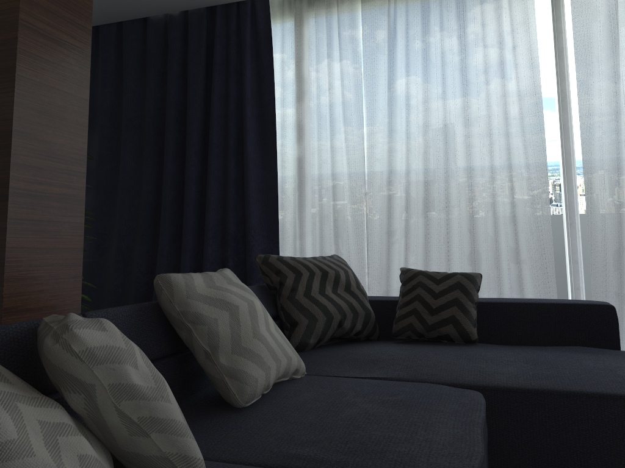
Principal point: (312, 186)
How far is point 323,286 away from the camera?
257 centimetres

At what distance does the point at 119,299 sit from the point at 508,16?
331 cm

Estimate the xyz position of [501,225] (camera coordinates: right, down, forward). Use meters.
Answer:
(1.15, 0.24, 3.27)

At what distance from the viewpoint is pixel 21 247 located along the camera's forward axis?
233 cm

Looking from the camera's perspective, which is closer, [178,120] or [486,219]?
[486,219]

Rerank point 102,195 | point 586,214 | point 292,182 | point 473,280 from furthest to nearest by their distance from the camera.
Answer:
1. point 102,195
2. point 292,182
3. point 586,214
4. point 473,280

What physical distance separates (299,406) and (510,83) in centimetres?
258

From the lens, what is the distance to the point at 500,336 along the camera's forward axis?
2594 mm

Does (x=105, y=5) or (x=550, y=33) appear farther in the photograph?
(x=105, y=5)

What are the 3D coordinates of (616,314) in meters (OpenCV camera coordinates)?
(1.38, 0.58, 2.45)

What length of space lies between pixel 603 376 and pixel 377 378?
775 millimetres

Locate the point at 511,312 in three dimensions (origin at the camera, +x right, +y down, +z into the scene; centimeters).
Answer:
(96, 61, 259)

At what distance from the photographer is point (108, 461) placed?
3.02 feet

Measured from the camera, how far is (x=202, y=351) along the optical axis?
61.0 inches

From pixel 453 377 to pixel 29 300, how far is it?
5.92 feet

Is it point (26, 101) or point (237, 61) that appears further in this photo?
point (237, 61)

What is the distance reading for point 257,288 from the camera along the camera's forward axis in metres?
2.48

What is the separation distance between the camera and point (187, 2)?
3897 millimetres

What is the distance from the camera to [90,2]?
282 cm

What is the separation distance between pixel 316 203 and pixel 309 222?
0.45 ft

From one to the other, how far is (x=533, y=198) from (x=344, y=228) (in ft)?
3.88

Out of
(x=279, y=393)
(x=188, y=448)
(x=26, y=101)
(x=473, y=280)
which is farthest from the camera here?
(x=473, y=280)

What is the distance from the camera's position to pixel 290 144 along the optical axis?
378 cm
